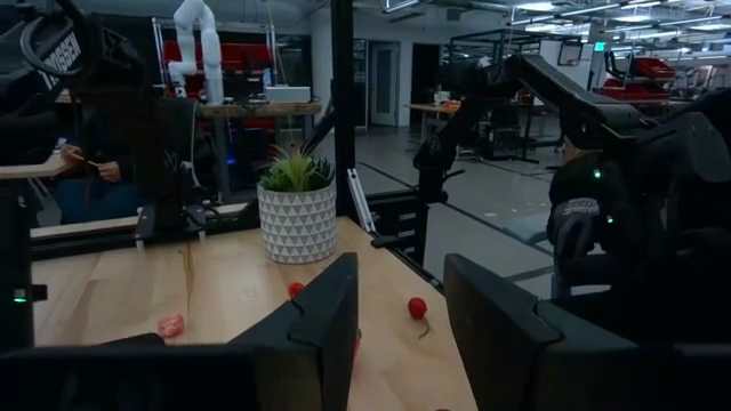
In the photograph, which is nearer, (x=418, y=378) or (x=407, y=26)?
(x=418, y=378)

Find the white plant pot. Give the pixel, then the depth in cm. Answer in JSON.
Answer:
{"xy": [296, 223], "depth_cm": 60.1}

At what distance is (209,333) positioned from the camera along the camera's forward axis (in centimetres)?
45.1

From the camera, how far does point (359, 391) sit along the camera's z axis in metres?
0.367

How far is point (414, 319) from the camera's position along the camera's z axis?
481 mm

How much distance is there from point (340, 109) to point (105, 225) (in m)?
0.544

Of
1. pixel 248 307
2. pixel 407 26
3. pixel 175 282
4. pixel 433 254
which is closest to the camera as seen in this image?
pixel 248 307

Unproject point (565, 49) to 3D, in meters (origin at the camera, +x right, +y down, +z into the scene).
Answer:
(2.496, -2.011, 4.623)

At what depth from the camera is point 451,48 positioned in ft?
17.204

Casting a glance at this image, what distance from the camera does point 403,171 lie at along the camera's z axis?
389.5 cm

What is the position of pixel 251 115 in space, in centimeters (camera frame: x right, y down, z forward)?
(-80.9, -64.9, 256.9)

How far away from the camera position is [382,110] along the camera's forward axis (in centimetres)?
567.6

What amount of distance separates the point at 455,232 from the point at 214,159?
81.57 inches

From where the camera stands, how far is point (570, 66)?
4659mm

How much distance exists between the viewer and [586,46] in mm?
4688

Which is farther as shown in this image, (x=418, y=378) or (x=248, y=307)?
(x=248, y=307)

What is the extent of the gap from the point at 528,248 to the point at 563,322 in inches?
110.12

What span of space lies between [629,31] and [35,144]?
21.256 ft
